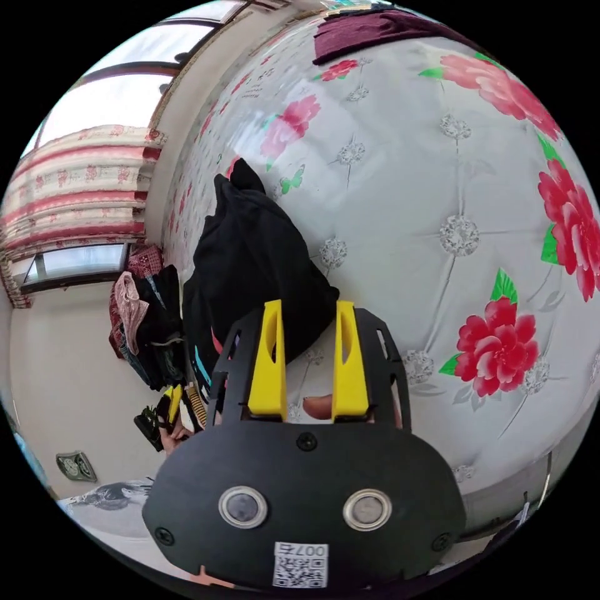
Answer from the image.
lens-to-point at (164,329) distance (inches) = 25.7
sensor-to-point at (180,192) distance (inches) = 33.4
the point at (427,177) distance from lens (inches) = 4.1
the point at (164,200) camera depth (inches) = 44.8
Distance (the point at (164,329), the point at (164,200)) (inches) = 53.1
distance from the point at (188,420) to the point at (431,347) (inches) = 41.4
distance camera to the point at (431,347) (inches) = 4.8
